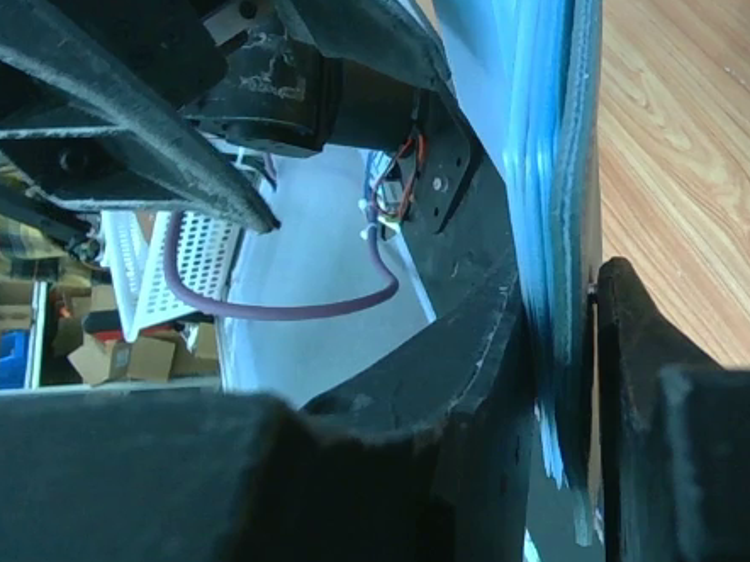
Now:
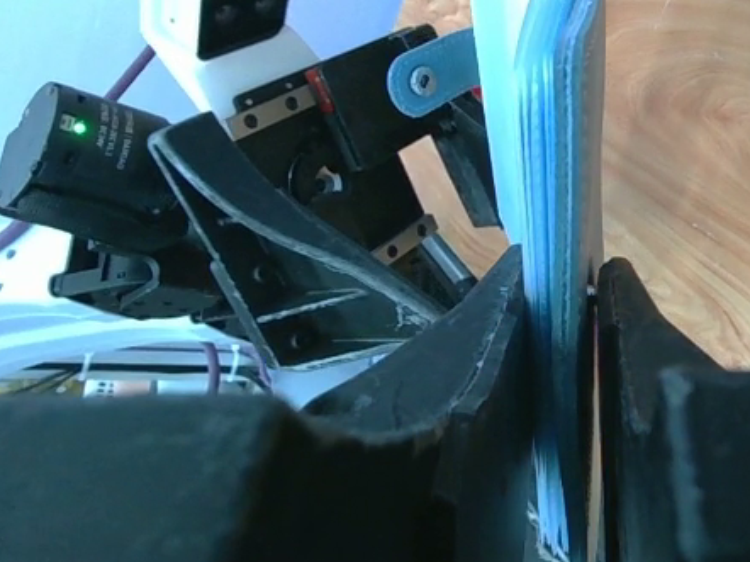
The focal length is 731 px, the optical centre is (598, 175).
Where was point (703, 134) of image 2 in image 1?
out of view
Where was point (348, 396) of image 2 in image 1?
on the gripper
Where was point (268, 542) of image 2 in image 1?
on the gripper
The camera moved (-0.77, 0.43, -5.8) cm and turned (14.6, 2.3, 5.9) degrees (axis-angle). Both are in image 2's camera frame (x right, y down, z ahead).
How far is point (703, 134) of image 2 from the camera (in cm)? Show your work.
Same point in image 1: out of view, so can't triangulate
Depth by eye ≈ 36.6 cm
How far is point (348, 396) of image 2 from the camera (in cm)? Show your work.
Same point in image 1: it moves with the camera, so can't triangulate
Depth by eye ≈ 7.9 cm
